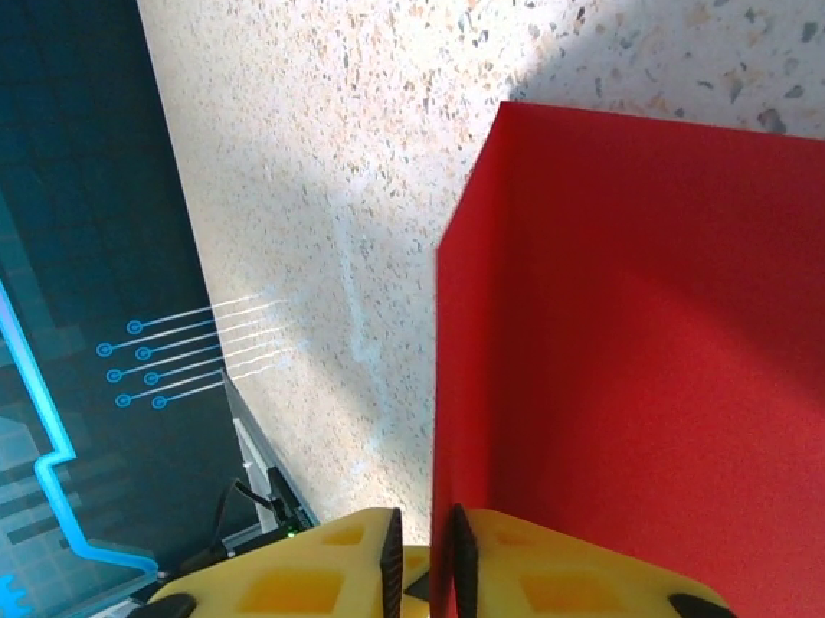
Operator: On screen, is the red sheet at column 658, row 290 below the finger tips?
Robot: No.
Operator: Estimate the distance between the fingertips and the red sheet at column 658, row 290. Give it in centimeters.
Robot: 6.4 centimetres from the fingertips.
